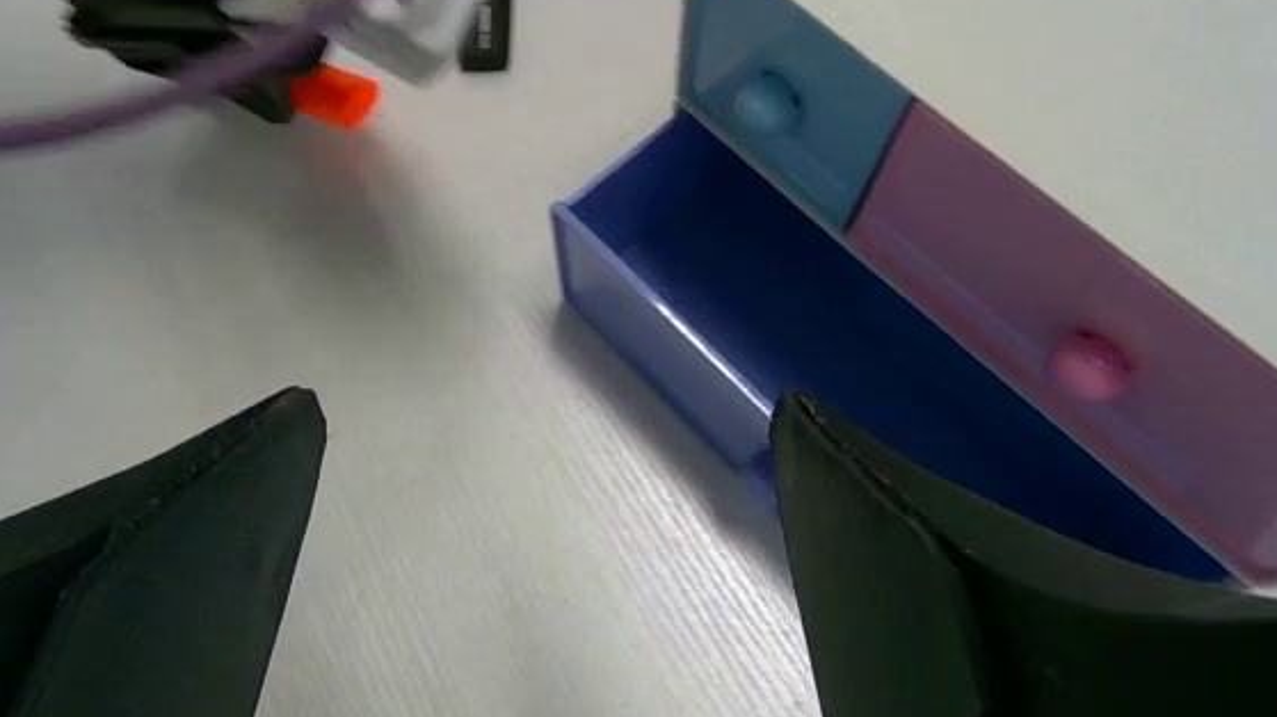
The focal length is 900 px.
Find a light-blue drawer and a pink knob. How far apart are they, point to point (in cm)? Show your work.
Light-blue drawer: pixel (773, 81), depth ≈ 26.1 cm
Pink knob: pixel (1088, 364), depth ≈ 22.7 cm
Offset in the image plane ≈ 11.0 cm
Depth offset = 26.1 - 22.7 = 3.4 cm
Distance = √(offset in the image plane² + depth offset²) = √(11.0² + 3.4²) = 11.5 cm
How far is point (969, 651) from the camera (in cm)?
7.6
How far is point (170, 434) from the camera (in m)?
0.354
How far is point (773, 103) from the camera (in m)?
0.262
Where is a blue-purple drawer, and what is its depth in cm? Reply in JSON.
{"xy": [711, 284], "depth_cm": 37.2}
